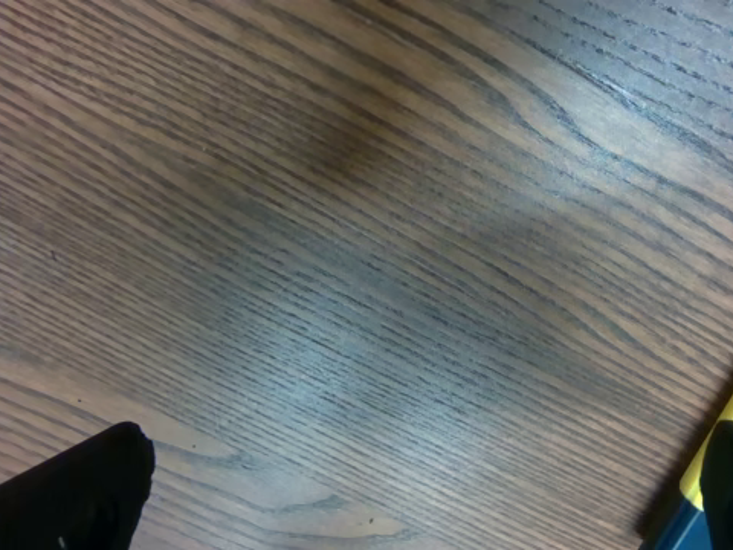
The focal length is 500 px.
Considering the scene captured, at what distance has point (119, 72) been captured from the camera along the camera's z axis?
0.146m

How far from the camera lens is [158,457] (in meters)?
0.194

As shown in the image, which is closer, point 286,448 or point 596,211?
point 596,211

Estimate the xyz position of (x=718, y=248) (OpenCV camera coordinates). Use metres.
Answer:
(0.099, -0.008, 0.131)

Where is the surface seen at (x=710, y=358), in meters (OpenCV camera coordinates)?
(0.105, 0.026, 0.142)

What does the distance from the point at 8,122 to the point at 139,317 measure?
6.9cm

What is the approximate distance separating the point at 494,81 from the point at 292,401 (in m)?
0.120

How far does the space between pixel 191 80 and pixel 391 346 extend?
0.319ft

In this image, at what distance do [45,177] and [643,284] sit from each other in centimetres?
18.4

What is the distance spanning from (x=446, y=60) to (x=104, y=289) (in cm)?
13.1

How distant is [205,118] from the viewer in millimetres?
146

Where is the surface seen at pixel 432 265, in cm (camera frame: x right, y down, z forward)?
(2.0, -0.3, 14.8)

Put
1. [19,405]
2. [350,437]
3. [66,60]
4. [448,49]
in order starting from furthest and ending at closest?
1. [19,405]
2. [350,437]
3. [66,60]
4. [448,49]

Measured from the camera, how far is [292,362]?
0.169m

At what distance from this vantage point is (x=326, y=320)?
161 mm

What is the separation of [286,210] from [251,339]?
4.7cm

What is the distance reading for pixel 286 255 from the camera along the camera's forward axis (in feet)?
0.511

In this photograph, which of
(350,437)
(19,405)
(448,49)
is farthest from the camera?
(19,405)

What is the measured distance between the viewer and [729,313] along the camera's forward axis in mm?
136

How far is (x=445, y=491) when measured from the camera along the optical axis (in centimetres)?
17.6

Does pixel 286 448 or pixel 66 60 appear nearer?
pixel 66 60

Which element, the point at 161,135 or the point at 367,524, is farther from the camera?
the point at 367,524

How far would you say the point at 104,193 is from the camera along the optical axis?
0.160 meters
